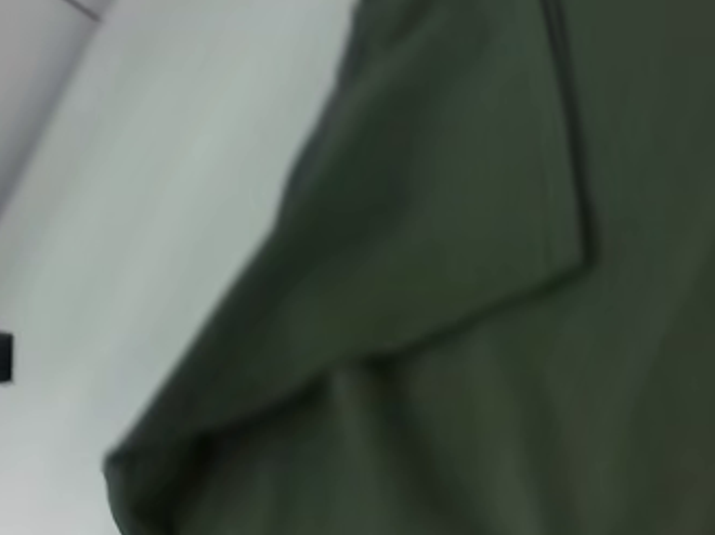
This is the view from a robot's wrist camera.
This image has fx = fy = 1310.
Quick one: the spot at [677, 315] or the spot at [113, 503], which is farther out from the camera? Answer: The spot at [113, 503].
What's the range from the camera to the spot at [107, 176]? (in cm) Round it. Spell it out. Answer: Seventy-six centimetres.
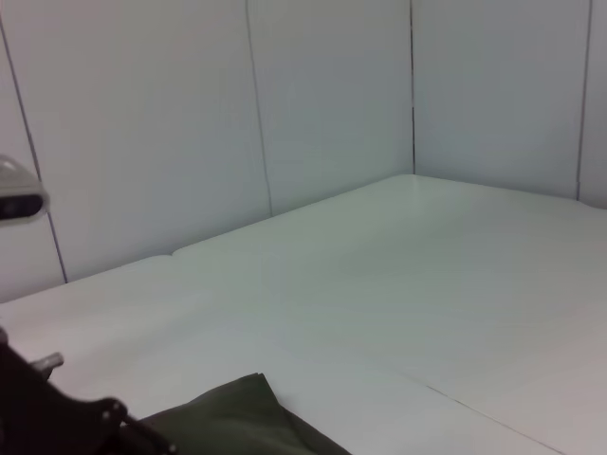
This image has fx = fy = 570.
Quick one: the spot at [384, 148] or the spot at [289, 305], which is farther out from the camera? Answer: The spot at [384, 148].
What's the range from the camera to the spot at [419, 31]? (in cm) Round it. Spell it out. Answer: One hundred sixteen centimetres.
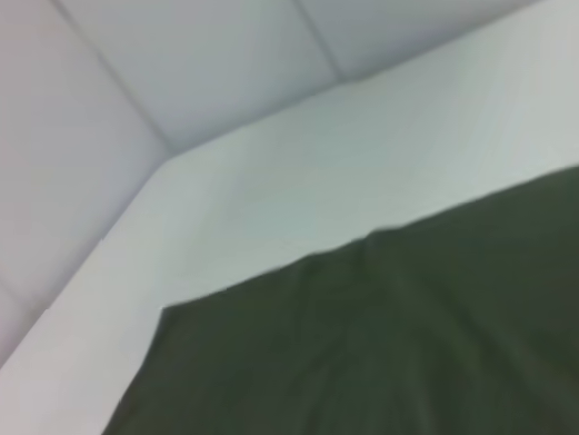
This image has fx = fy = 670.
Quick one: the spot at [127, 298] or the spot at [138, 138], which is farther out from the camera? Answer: The spot at [138, 138].
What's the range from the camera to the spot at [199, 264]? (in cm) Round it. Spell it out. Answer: Seventy-nine centimetres.
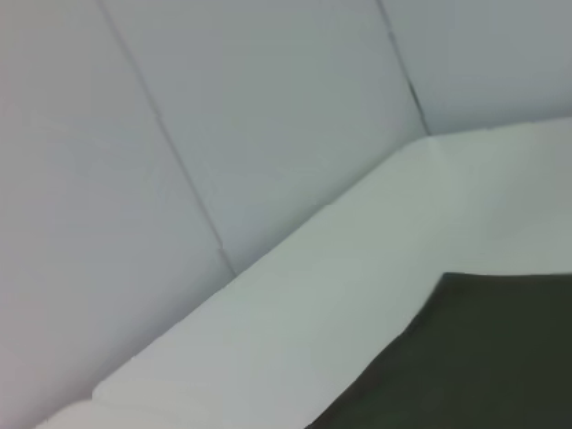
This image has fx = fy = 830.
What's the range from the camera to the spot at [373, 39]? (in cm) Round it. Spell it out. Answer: One hundred ten centimetres.
